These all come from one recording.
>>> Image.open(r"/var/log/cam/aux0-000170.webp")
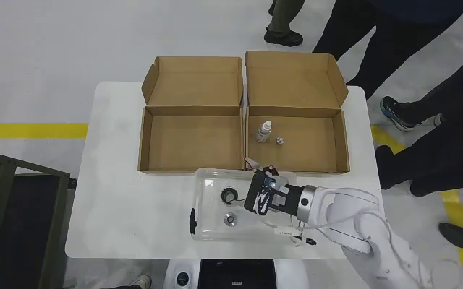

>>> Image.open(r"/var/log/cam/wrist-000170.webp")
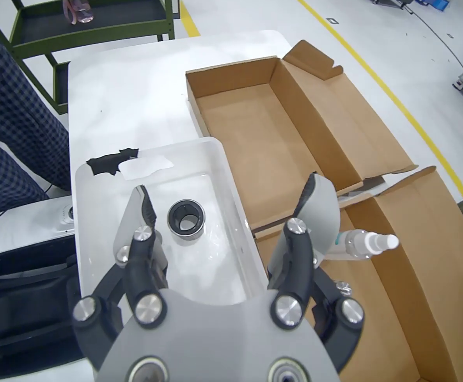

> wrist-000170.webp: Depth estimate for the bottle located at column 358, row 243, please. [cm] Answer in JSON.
{"result_cm": 22.9}
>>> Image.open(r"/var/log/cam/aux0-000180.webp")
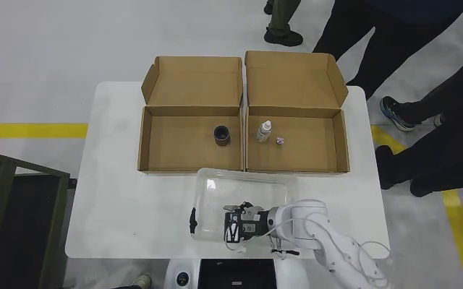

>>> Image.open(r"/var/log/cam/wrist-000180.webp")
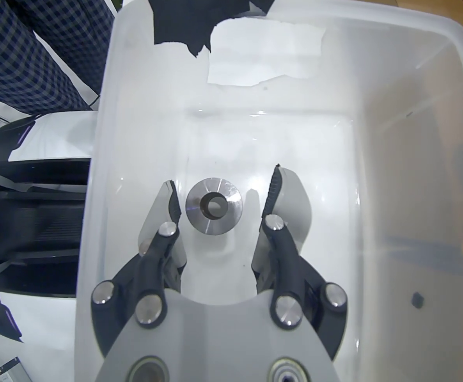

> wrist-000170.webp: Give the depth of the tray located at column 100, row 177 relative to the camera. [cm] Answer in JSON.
{"result_cm": 26.2}
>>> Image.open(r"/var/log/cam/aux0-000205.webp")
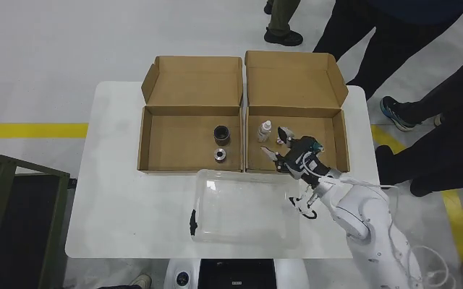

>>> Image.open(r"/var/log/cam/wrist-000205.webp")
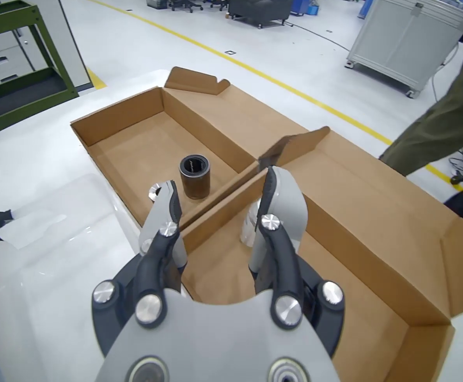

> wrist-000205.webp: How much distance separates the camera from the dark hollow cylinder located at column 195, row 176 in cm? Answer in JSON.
{"result_cm": 29.7}
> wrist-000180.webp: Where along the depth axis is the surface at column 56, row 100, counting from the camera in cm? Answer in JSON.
{"result_cm": 41.2}
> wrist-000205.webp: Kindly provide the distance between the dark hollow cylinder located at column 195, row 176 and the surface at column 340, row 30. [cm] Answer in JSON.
{"result_cm": 493.9}
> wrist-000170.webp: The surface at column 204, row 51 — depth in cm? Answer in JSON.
{"result_cm": 46.7}
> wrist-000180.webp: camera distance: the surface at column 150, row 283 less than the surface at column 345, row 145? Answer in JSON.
{"result": true}
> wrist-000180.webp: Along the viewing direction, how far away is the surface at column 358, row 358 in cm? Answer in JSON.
{"result_cm": 16.3}
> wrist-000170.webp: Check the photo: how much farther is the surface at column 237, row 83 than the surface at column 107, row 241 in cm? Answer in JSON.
{"result_cm": 12.8}
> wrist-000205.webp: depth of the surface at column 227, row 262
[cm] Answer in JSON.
{"result_cm": 30.1}
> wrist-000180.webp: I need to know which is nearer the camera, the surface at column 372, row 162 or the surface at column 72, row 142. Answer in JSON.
{"result": "surface at column 372, row 162"}
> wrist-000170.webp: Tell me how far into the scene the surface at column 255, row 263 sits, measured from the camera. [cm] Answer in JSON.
{"result_cm": 22.0}
